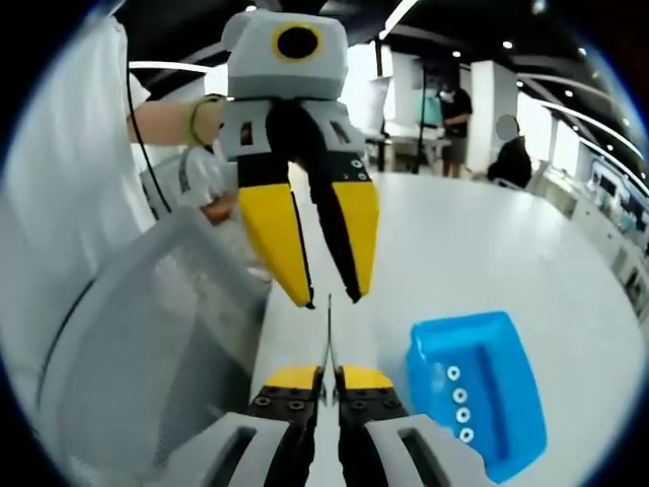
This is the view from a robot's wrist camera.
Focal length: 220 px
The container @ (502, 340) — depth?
16.3 cm
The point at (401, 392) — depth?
17.3 cm
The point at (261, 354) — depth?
21.2 cm
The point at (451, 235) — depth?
37.1 cm
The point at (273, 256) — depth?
7.4 cm
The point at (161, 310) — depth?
16.0 cm
